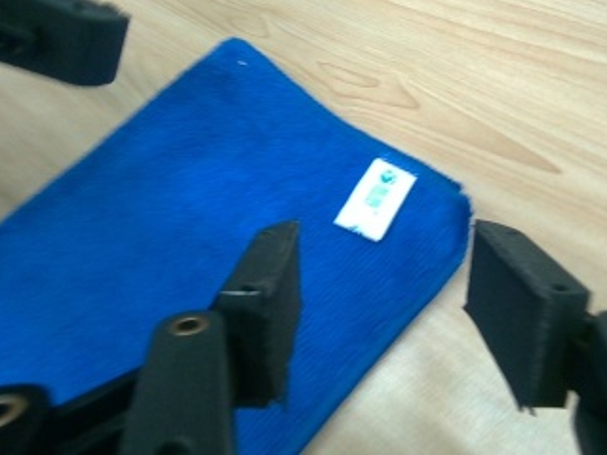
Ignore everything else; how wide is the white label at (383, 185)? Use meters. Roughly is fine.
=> About 0.02 m across.
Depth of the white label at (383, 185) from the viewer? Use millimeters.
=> I'd say 175 mm.
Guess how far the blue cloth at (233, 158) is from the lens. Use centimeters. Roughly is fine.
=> Its depth is about 19 cm.
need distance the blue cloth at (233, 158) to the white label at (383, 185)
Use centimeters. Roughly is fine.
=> Around 7 cm.
